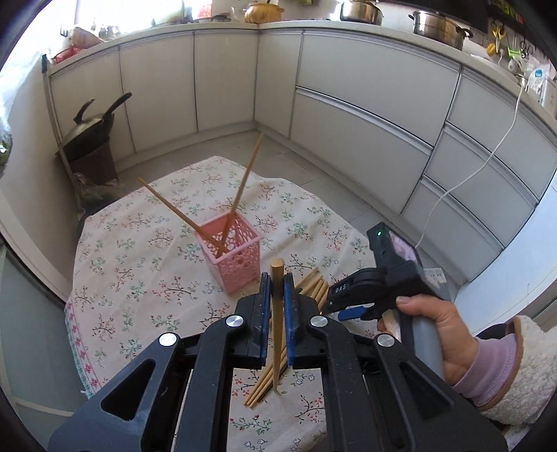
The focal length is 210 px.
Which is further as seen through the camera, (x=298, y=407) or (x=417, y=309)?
(x=298, y=407)

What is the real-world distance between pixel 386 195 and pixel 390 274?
0.727 metres

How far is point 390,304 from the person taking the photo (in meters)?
0.178

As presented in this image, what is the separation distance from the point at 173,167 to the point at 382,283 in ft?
3.738

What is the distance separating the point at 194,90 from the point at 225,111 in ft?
0.853

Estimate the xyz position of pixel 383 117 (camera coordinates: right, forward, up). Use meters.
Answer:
(0.388, 0.651, 0.408)

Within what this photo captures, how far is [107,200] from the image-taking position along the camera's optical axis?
67.3 cm

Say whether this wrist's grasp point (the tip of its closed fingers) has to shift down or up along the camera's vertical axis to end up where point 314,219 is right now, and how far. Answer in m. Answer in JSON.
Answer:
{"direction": "up", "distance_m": 0.052}

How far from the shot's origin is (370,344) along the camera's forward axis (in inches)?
2.62

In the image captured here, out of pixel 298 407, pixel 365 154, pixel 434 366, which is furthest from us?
pixel 365 154

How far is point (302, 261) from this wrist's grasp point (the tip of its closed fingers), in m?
0.262

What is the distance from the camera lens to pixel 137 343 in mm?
244

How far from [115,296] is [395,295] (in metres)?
0.423

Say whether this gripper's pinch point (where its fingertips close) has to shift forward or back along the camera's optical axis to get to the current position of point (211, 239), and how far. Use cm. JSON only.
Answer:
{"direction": "forward", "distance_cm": 16.9}

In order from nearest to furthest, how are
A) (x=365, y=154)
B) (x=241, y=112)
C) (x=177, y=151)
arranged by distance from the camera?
(x=365, y=154) → (x=177, y=151) → (x=241, y=112)

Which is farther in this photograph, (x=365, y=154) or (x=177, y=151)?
(x=177, y=151)

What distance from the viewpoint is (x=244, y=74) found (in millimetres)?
1051

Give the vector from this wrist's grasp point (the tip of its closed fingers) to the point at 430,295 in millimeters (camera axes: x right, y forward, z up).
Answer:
(136, 19, -26)

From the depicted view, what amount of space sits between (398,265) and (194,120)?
128.0 centimetres

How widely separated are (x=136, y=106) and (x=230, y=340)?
1.220m

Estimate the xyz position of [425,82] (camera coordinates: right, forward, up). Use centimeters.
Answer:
(47.5, 44.8, 46.9)

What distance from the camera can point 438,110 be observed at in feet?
1.521

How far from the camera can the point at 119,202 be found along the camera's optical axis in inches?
17.45

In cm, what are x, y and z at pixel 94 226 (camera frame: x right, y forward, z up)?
(-45.3, 38.4, 0.1)

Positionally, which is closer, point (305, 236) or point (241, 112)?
point (305, 236)

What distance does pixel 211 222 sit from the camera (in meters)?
0.305

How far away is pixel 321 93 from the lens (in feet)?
2.702
